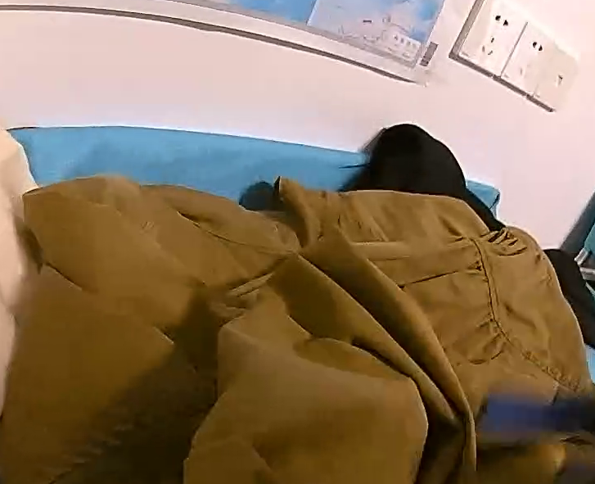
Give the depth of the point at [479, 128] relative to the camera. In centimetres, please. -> 59.9 centimetres.
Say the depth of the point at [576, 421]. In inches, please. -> Depth: 8.7 inches.
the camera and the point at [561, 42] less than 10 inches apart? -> No
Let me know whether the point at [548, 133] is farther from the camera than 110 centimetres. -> No
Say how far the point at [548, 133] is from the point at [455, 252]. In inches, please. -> approx 16.7 inches
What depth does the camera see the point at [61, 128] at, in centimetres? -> Close to 34.7 centimetres.
